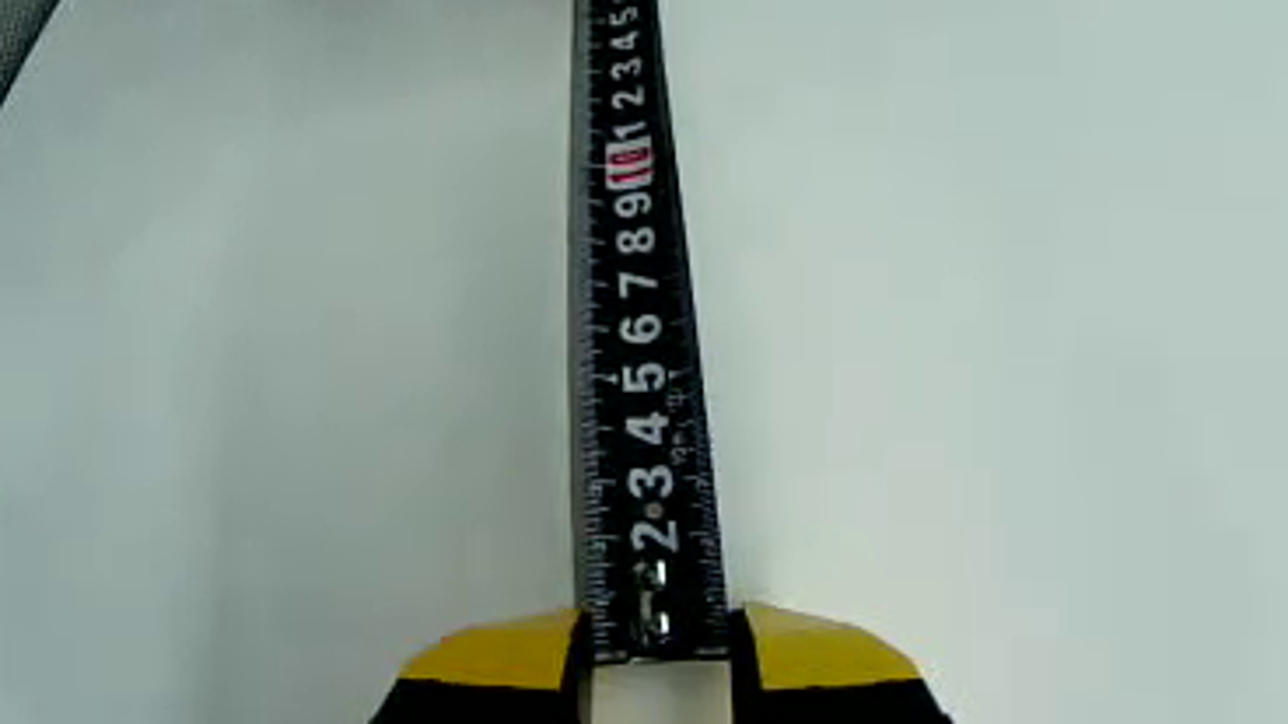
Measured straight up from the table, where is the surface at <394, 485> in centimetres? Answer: 0.0 cm.
